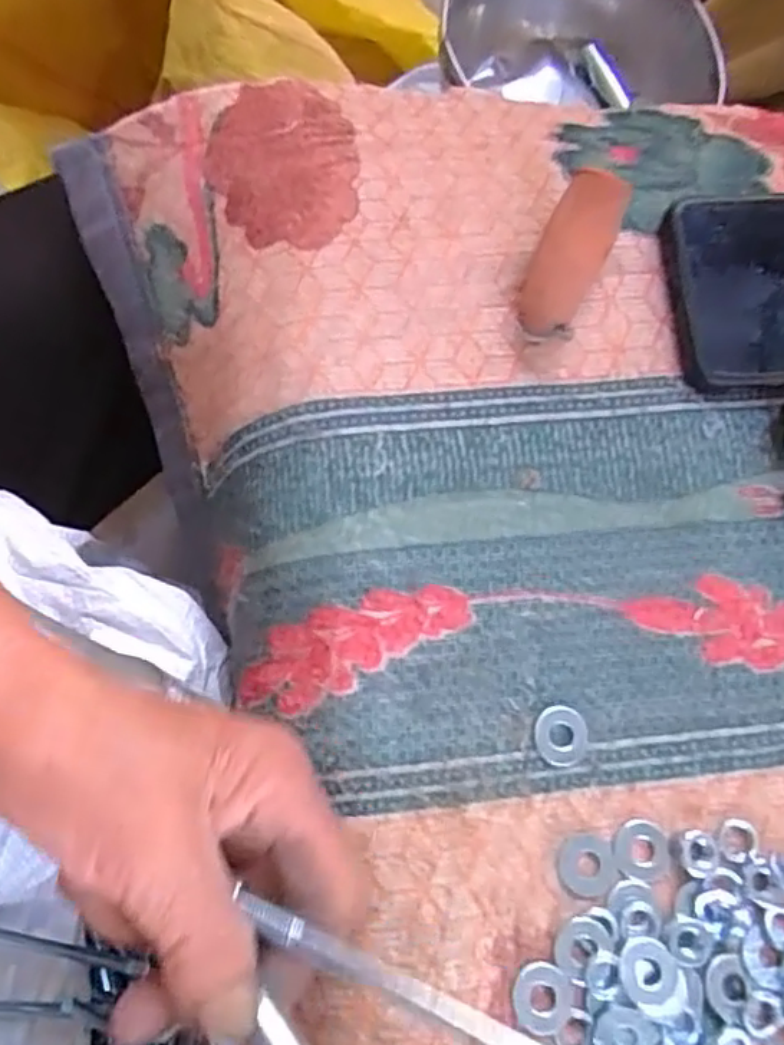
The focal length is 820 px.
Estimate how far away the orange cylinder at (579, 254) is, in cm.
30.0
